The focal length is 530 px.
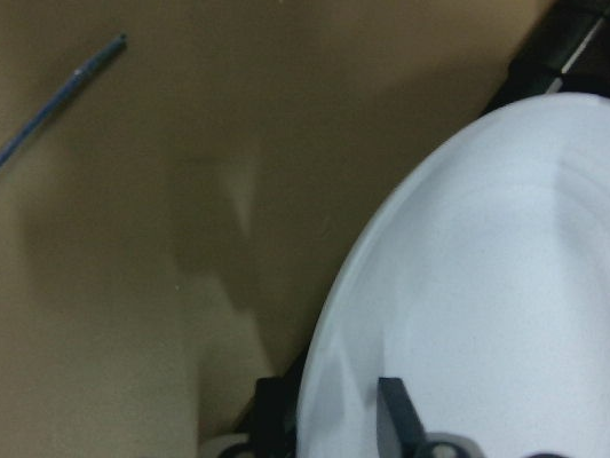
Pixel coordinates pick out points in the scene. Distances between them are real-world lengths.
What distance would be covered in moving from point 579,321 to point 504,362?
0.037 metres

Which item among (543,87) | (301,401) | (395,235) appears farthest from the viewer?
(543,87)

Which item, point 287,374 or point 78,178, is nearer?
point 78,178

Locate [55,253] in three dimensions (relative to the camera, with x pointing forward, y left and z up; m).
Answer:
(0.166, 0.079, -0.008)

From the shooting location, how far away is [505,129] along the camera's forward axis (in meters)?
0.164

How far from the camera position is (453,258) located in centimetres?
17.8

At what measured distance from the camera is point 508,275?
0.624 feet

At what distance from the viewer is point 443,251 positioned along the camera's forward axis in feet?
0.573

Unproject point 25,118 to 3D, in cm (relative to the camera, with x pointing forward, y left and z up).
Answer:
(15.2, 8.2, 3.2)

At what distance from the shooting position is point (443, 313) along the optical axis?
181mm

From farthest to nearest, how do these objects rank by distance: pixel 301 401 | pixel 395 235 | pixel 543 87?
pixel 543 87
pixel 395 235
pixel 301 401

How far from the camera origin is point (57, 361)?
17.7 centimetres

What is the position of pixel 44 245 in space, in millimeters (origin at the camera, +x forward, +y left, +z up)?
(164, 82, -5)

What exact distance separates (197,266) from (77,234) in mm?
40

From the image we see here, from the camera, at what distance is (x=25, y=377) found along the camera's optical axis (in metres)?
0.175

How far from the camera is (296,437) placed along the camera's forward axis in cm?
13.9

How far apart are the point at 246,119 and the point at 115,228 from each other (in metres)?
0.055

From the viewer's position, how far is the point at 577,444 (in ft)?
0.718

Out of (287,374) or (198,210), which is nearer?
(198,210)

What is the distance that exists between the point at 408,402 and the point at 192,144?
0.100 metres

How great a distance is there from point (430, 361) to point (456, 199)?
0.055 meters

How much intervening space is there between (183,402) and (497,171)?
0.450 feet

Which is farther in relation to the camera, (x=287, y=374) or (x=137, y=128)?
(x=287, y=374)
